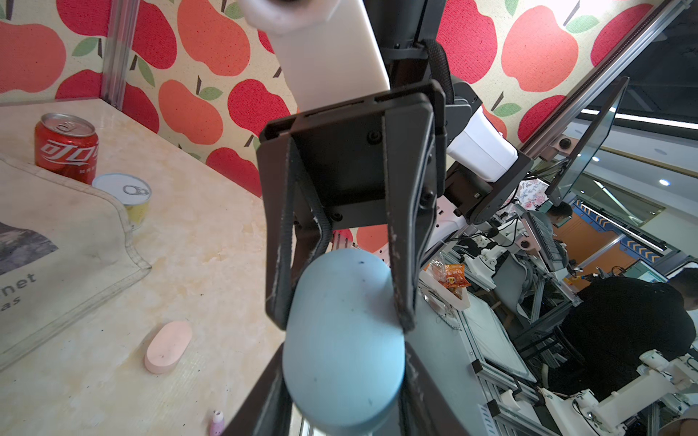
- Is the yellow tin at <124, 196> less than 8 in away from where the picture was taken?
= No
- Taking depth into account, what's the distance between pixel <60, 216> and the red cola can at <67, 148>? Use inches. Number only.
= 4
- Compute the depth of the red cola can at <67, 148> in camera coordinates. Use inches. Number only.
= 14
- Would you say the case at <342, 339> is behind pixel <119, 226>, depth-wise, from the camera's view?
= No
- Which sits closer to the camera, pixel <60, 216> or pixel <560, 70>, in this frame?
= pixel <60, 216>
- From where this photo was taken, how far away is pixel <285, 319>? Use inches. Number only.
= 3
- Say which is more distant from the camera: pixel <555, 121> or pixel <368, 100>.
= pixel <555, 121>
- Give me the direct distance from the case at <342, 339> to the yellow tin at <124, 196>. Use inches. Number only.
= 19
